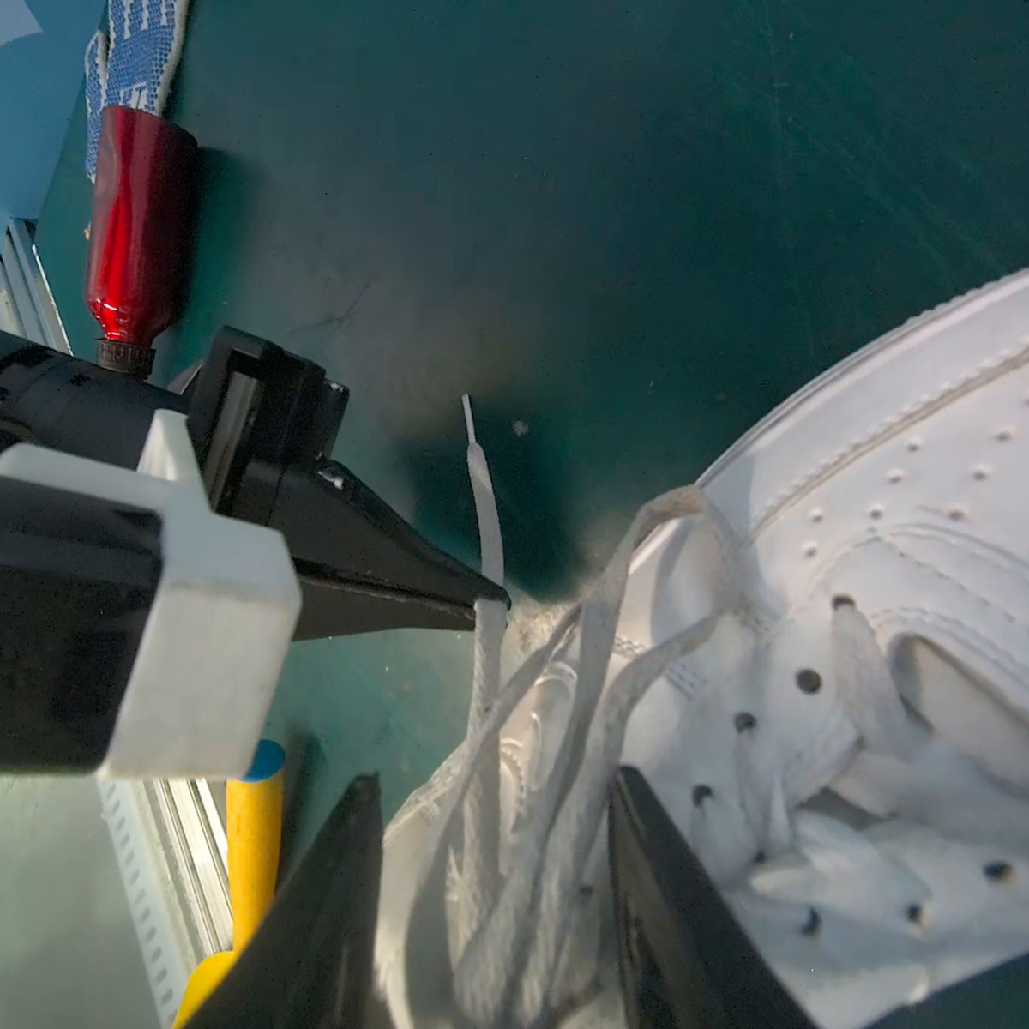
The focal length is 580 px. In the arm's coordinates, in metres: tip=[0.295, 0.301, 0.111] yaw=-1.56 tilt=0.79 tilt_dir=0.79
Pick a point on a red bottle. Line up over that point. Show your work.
Red bottle: at (135, 221)
Spot straight below the gripper: (506, 779)
Gap right in the image ≈ -0.282 m
Gap up in the image ≈ 0.195 m
Image right, in the arm's axes = (cos(yaw), sin(yaw)) = (cos(-1.56), sin(-1.56)) = (0.011, -1.000)
Image up, in the arm's axes = (-sin(yaw), cos(yaw)) = (1.000, 0.011)
Move = gap right × image right + gap up × image up = -0.282 × (0.011, -1.000) + 0.195 × (1.000, 0.011) = (0.192, 0.284) m
Target = tip + move = (0.295, 0.301) + (0.192, 0.284) = (0.487, 0.585) m
Distance to move = √(0.192² + 0.284²) = 0.343 m
Already lined up (within 0.02 m)? 0.343 ≥ 0.02, so no
